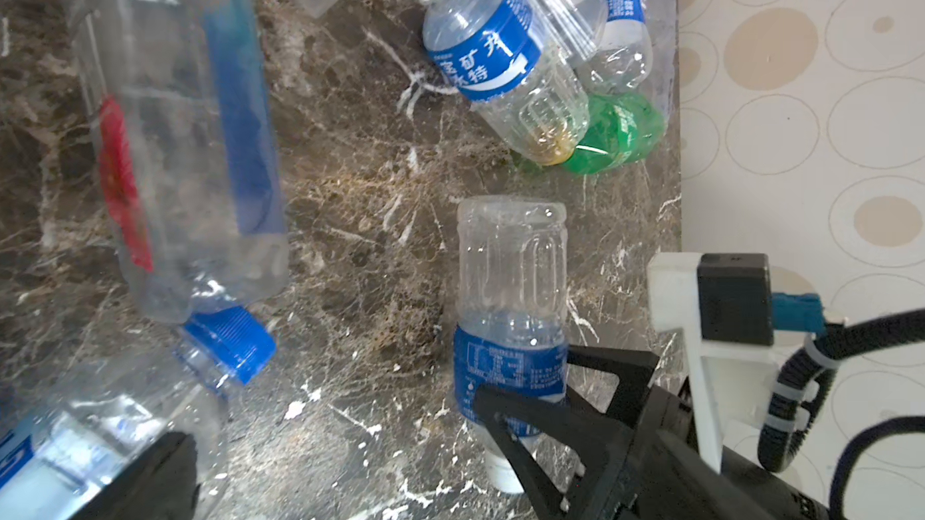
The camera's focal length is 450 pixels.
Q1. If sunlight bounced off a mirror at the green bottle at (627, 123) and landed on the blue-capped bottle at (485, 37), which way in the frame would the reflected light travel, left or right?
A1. left

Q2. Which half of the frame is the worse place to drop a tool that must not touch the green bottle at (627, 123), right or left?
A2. right

